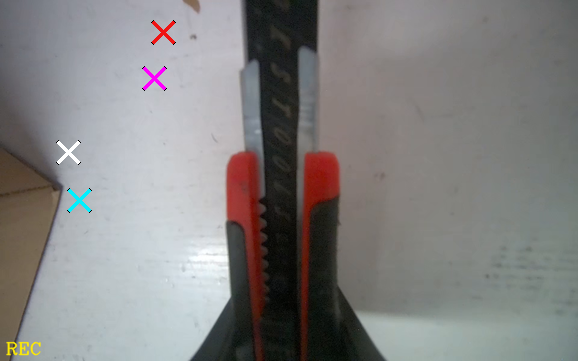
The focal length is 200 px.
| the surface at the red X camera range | 8 centimeters |
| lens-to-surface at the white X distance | 10 centimeters |
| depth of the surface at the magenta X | 9 centimeters |
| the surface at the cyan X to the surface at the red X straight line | 9 centimeters |
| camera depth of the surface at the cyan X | 10 centimeters |
